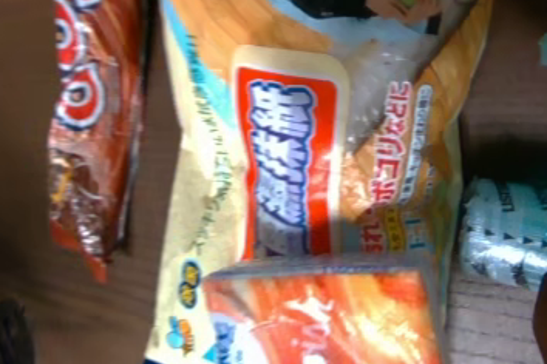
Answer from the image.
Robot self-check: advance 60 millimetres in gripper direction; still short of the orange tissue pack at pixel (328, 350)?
No

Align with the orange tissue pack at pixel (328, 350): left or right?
right

